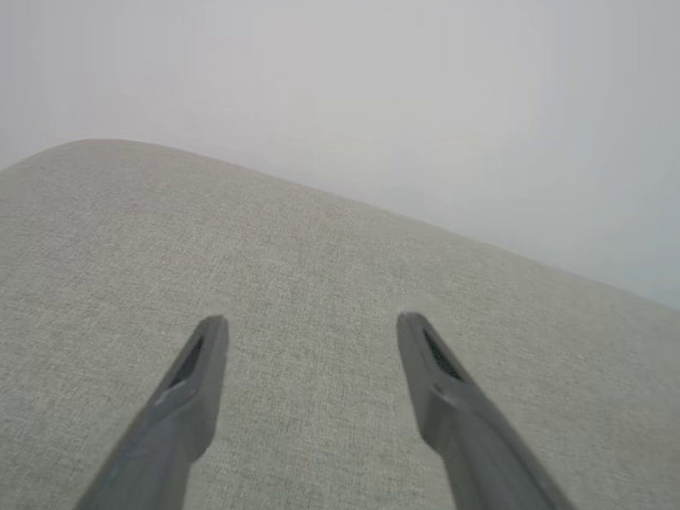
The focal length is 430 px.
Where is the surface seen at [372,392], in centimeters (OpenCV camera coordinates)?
(1.6, 7.0, 21.6)

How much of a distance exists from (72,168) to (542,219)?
552 millimetres

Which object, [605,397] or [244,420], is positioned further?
[605,397]

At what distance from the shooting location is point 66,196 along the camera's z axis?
28.4 cm

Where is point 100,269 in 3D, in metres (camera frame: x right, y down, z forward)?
(-0.138, 0.008, 0.235)

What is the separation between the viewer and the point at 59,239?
247 mm

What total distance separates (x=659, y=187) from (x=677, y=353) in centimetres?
32.8

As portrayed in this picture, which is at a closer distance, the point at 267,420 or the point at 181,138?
the point at 267,420

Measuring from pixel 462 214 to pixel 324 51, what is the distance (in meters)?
0.275

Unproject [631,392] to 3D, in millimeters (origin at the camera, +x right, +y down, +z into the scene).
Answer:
(179, 85, 266)

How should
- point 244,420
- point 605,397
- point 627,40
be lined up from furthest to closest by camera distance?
point 627,40 > point 605,397 > point 244,420

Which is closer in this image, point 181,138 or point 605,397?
point 605,397

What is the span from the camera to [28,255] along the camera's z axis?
22.9 centimetres

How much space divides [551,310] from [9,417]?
0.326 m

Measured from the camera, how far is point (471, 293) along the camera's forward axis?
307 millimetres

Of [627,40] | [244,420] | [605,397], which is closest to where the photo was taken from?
[244,420]

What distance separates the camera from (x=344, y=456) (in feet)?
0.611

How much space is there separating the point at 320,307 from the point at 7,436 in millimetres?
161

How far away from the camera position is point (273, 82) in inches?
19.98

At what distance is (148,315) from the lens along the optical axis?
0.218 metres

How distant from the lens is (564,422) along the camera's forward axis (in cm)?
23.3

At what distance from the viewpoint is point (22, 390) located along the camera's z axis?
166mm

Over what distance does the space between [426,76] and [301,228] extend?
284mm
